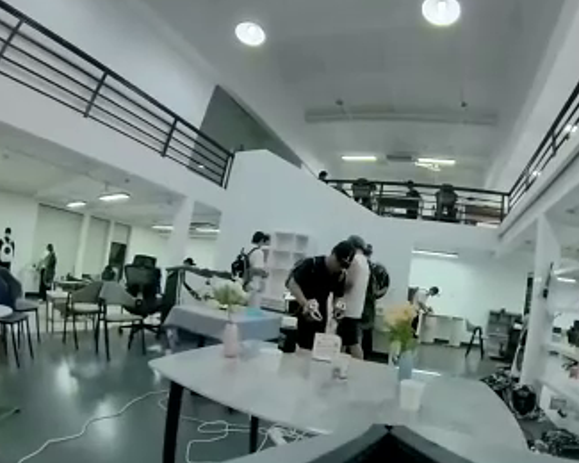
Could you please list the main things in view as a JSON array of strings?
["tables", "chairs", "people", "vases with flowers", "backpack", "white cables", "shelves", "balcony railings", "ceiling lights"]
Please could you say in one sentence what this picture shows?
The picture shows several people in an open, two-level workspace with tables, chairs and vases of flowers.
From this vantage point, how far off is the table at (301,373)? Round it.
0.9 m, roughly.
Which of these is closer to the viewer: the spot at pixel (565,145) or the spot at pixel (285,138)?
That's the spot at pixel (565,145).
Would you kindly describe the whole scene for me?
This is a large, bright indoor space with white walls, a high ceiling and an upper level behind dark railings. A pale table stands in front with flowers on it, and a person in a dark top is bent forward just behind it. Other people, chairs and shelves are spread around the room, and white cables lie on the shiny floor.
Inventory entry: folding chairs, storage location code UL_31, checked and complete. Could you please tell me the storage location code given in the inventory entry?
UL_31
